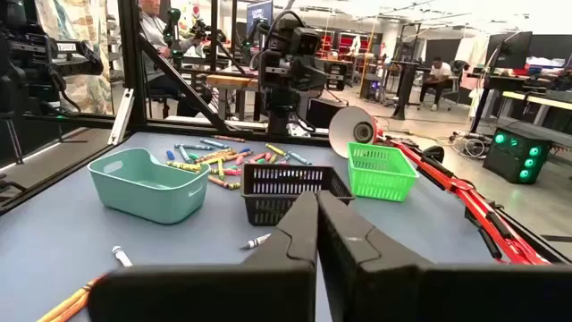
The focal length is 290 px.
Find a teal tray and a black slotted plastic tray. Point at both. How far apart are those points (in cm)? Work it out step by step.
Teal tray: pixel (155, 191), depth ≈ 36.8 cm
Black slotted plastic tray: pixel (274, 182), depth ≈ 47.0 cm
Difference across the image ≈ 14.7 cm
Depth difference = 47.0 − 36.8 = 10.2 cm
Distance = √(difference across the image² + depth difference²) = √(14.7² + 10.2²) = 17.9 cm
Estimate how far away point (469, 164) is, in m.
3.152
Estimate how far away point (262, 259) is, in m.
0.059
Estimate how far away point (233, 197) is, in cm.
46.1
